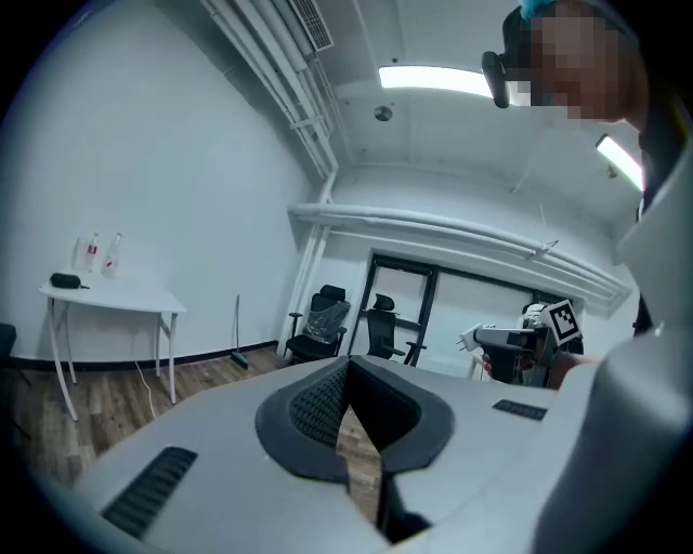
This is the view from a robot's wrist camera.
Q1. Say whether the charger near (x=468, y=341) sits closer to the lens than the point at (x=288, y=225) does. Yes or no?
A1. yes

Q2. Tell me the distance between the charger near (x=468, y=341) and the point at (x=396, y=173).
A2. Straight line: 272 centimetres.

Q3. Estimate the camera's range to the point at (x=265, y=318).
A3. It's roughly 223 centimetres from the lens.

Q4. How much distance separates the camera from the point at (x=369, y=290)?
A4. Estimated at 251 centimetres.

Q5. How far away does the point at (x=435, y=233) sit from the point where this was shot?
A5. About 176 centimetres.

